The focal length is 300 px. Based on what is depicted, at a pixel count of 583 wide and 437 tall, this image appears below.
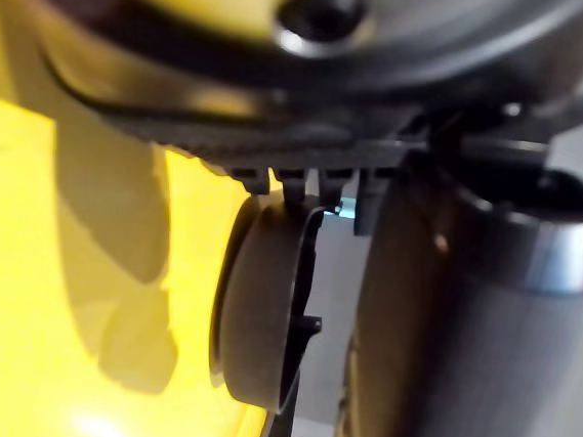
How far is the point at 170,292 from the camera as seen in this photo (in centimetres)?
12.0

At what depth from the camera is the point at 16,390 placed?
6.5 centimetres

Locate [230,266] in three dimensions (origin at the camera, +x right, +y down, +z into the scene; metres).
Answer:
(-0.034, 0.027, 0.172)

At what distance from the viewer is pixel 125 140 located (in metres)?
0.083

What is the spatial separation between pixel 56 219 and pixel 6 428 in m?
0.044

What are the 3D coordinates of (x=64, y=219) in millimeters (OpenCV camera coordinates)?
(-49, 0, 69)

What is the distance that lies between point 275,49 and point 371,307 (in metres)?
0.054

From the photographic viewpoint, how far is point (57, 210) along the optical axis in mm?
67

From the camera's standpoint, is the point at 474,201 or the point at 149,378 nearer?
the point at 474,201

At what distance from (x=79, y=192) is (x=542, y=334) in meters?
0.094

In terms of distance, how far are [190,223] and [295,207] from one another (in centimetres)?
6.7

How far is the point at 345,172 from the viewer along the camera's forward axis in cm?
9.6

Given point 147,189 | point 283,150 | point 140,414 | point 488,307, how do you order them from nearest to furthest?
1. point 488,307
2. point 283,150
3. point 147,189
4. point 140,414

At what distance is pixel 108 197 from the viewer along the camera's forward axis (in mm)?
80

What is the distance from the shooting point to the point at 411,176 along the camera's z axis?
0.195 ft

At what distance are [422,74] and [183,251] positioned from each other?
0.103m

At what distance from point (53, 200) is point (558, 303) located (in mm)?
94

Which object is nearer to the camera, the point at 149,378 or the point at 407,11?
the point at 407,11

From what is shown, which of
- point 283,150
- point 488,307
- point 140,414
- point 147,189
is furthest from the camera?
point 140,414

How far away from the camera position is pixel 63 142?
0.066 metres

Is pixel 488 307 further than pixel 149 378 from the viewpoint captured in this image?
No

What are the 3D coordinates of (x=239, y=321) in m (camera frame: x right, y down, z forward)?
(-0.027, 0.055, 0.162)

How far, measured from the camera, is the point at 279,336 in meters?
0.157
